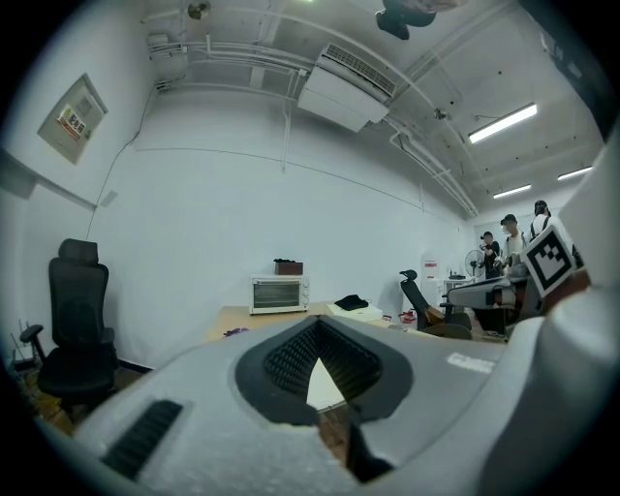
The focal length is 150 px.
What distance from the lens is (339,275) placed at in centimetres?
144.2

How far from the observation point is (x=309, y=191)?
142.0 cm

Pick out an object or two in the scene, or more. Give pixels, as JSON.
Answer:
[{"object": "notebook", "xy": [325, 385]}]

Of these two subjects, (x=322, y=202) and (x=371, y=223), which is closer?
(x=322, y=202)

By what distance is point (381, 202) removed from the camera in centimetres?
182.9

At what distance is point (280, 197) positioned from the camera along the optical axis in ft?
4.245

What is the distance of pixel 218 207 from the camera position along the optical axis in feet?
3.507

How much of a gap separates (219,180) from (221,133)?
1.905ft

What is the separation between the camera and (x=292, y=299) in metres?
0.978

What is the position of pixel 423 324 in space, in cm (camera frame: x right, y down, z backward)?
(117.9, 84.6, -124.9)

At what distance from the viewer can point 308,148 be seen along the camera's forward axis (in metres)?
1.482

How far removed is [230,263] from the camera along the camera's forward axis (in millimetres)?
1066

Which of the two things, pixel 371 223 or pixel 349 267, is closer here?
pixel 349 267

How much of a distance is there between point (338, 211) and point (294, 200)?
482 millimetres

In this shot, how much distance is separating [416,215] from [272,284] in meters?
2.483

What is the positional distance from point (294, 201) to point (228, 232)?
2.128 feet

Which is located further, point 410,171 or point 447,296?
point 410,171

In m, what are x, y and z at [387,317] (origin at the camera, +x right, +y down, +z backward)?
(0.809, 0.798, -1.437)
